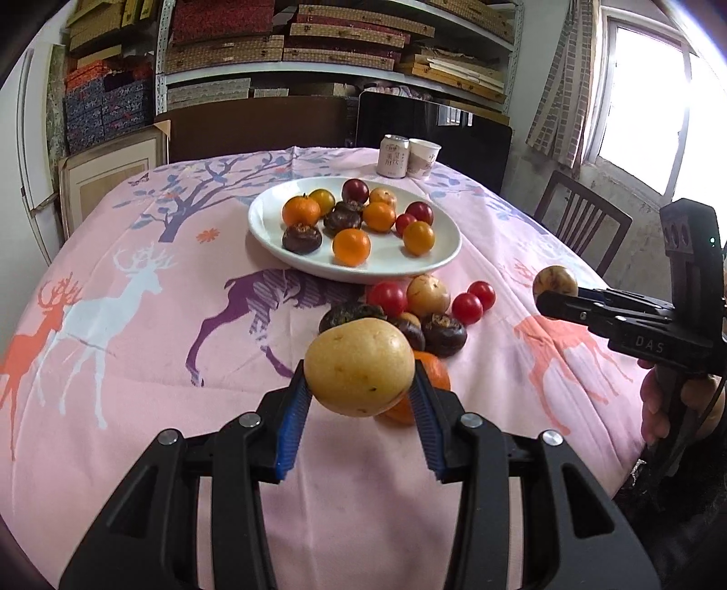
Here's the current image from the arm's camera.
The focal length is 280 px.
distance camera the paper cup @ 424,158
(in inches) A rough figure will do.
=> 21 in
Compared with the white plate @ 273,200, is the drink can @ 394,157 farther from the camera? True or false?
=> true
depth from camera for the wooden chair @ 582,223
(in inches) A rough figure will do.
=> 29 in
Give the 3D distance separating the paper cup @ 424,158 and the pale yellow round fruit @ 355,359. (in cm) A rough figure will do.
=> 58 cm
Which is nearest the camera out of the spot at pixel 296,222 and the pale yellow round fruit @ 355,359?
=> the pale yellow round fruit @ 355,359
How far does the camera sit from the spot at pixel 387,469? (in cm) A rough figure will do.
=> 15 cm
